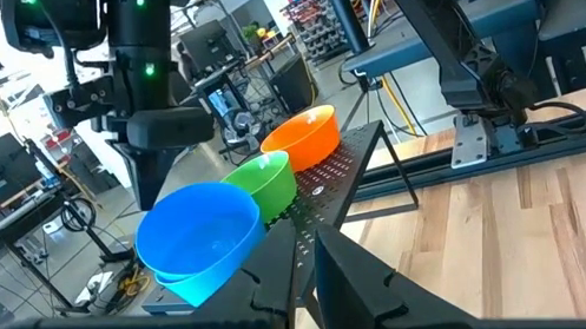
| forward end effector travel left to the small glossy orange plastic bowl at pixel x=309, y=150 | 39.7 centimeters |
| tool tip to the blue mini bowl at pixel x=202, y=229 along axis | 28.0 centimeters |
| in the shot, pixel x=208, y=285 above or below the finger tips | Below |
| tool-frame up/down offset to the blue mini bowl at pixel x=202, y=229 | Down: 14.9 centimeters |
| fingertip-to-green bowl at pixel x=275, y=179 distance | 32.4 centimeters |
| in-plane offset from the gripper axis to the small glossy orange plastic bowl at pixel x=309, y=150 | Right: 3.9 centimeters / down: 9.3 centimeters |
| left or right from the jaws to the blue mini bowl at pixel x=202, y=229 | Left |
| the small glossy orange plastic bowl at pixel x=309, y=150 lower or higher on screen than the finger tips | Higher |
